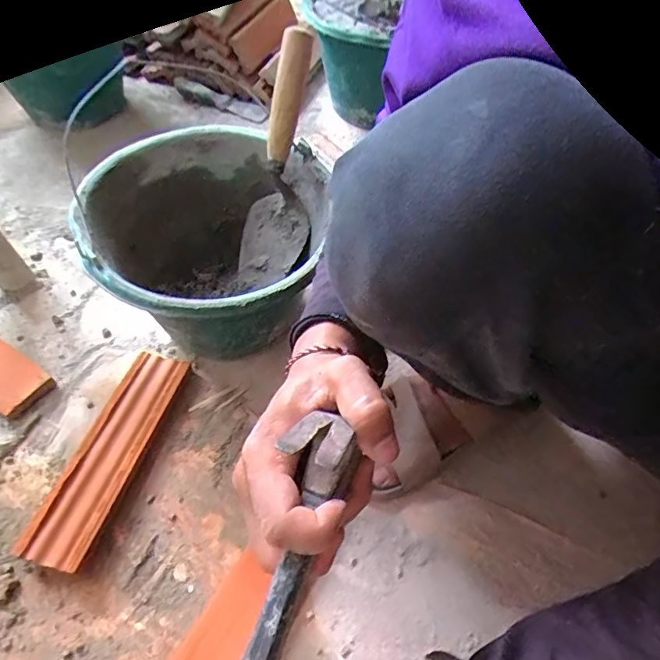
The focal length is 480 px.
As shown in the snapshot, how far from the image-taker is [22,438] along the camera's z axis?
50.6cm

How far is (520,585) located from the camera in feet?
1.51

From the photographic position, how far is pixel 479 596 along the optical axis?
17.84 inches

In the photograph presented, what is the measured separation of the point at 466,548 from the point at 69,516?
0.38m

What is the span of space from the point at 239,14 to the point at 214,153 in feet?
1.33

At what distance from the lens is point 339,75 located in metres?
0.80

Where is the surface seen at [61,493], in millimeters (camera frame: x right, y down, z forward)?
(-253, 154, 451)

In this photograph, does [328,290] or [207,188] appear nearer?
[328,290]

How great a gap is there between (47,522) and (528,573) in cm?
45.6

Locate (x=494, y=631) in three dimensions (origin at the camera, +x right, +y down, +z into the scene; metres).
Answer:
(0.150, 0.275, 0.437)

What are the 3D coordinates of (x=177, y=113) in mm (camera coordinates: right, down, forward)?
(-267, -380, 841)

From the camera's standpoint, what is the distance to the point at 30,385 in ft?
1.75

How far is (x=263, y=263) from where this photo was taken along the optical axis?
57.3 centimetres

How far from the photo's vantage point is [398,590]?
1.456 ft

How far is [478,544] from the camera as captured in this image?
478 mm

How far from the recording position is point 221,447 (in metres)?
0.51

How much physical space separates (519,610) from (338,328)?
1.132 feet

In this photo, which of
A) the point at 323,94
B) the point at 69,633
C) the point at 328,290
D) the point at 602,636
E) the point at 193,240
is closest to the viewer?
the point at 602,636

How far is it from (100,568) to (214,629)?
4.95 inches

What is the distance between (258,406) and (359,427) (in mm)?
334

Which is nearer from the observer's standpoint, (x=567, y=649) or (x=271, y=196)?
(x=567, y=649)

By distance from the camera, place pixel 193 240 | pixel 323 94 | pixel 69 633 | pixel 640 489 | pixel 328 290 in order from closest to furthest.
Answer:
1. pixel 328 290
2. pixel 69 633
3. pixel 640 489
4. pixel 193 240
5. pixel 323 94
